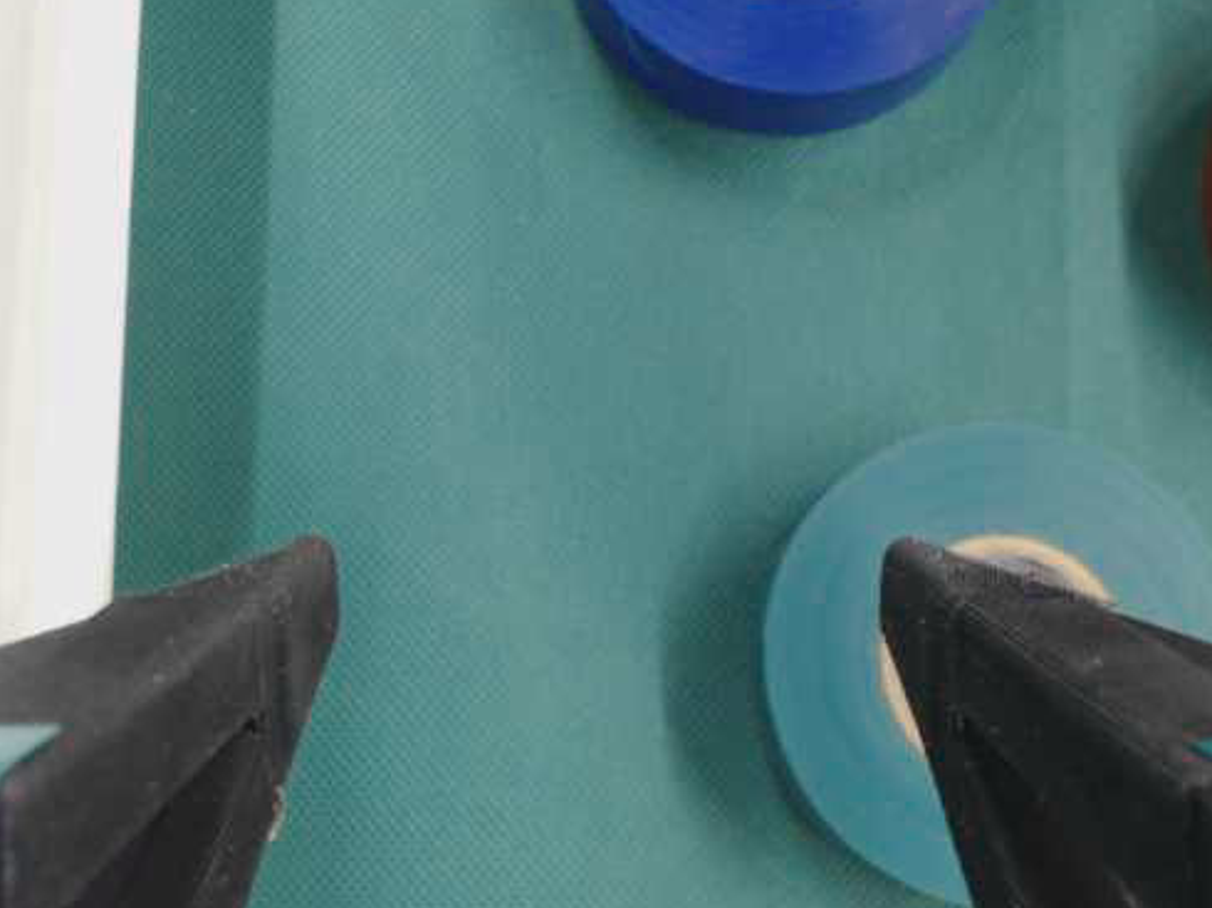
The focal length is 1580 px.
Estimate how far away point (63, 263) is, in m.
0.194
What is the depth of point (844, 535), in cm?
23.1
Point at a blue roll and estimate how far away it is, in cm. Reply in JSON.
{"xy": [750, 40], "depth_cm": 24.3}
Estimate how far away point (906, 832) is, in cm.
22.4
